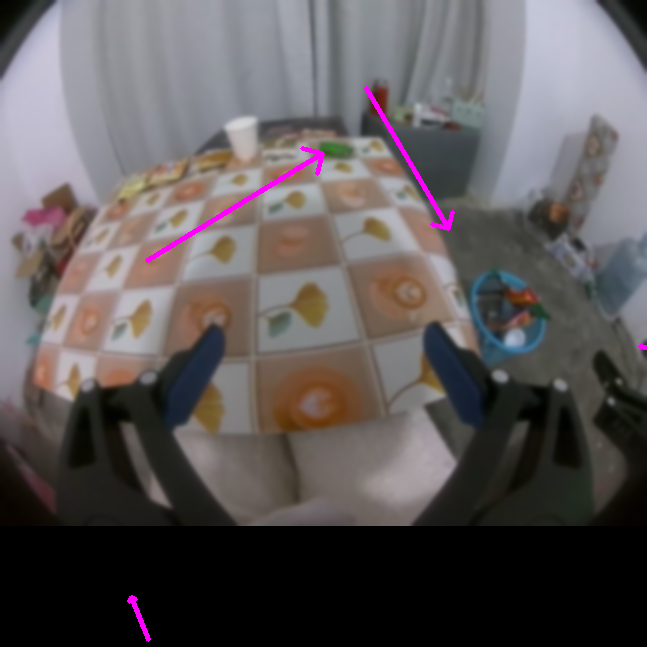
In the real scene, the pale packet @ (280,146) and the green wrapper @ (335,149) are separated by 11.5 cm, point to point.
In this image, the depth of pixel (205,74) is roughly 80.7 cm.
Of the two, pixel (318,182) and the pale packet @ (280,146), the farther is the pale packet @ (280,146).
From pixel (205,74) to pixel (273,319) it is 118.5 cm.
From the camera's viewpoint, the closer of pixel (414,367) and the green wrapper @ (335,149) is pixel (414,367).
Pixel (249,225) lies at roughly 33.4 cm from the camera.
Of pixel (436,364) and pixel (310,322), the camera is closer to pixel (436,364).
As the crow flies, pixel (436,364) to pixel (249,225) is 30.2 cm.
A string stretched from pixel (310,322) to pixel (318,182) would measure 26.8 cm.
